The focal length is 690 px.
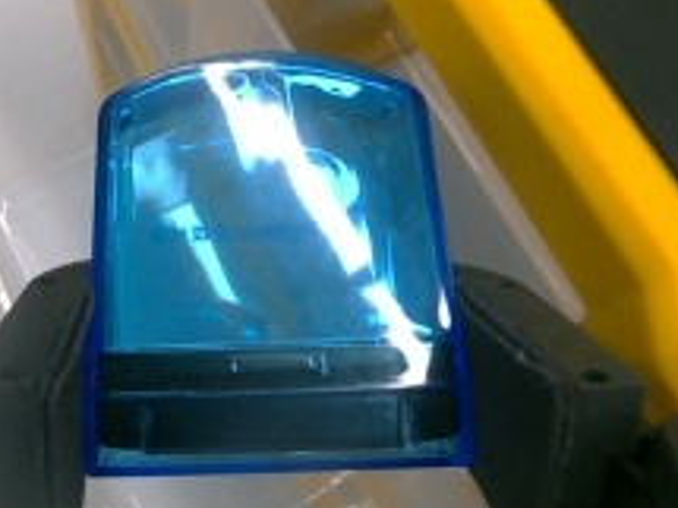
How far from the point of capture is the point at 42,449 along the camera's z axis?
6.5 centimetres

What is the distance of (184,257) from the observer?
86 mm

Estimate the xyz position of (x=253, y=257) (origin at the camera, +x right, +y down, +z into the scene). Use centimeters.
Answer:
(-1.1, 0.0, 8.7)

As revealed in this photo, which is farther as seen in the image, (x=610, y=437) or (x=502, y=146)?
(x=502, y=146)

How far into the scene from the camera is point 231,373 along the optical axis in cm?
8.2

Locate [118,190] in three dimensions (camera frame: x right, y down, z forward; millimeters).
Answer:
(-29, -8, 86)

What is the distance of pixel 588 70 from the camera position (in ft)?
0.334

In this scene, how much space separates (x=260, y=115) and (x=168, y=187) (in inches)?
0.61

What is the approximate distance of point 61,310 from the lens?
3.12 inches

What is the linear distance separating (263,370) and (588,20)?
6.7cm

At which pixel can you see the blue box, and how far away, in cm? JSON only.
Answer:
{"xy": [266, 257], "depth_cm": 8.7}

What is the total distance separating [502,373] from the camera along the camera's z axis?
82 mm

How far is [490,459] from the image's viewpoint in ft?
0.283

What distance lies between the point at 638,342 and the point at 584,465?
1.8 cm

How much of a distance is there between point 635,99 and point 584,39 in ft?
0.036

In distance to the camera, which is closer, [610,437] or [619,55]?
[610,437]

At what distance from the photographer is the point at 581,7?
105 millimetres
